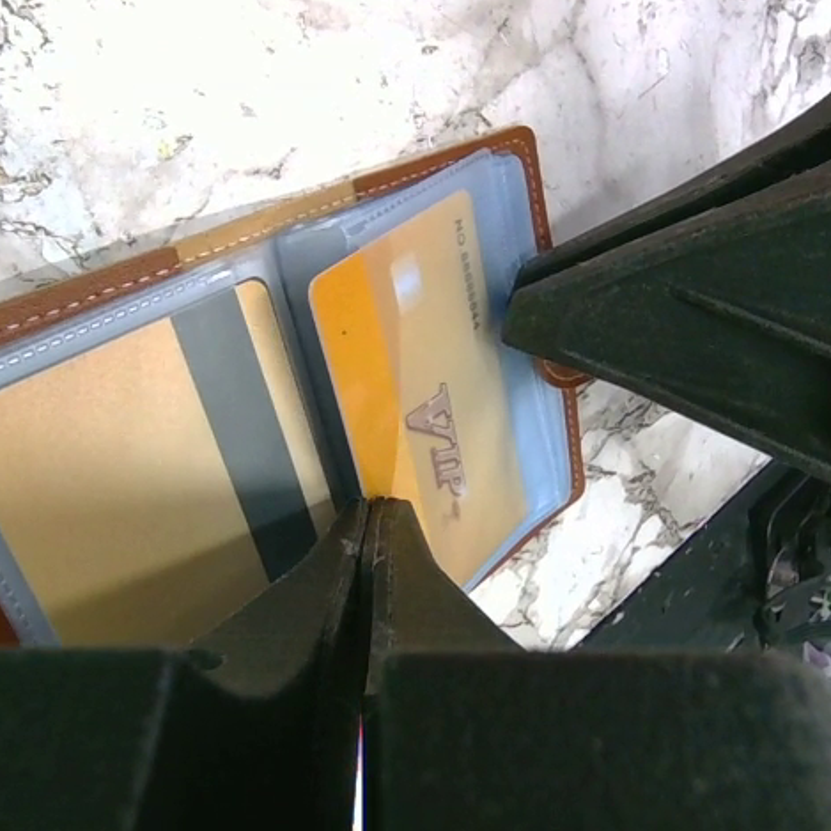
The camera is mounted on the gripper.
Question: which direction does the tan credit card @ [399, 298] need to be dragged to reach the gold credit card @ [139, 454], right or left?
Answer: left

Question: is the tan credit card @ [399, 298] down or up from the gold credit card @ [139, 454] in the photo? one word answer
Answer: up

Question: Would the fingertips overshoot the level of the tan credit card @ [399, 298] were the gripper moved 2 centimeters forward along its axis? (Y/N)
Answer: N

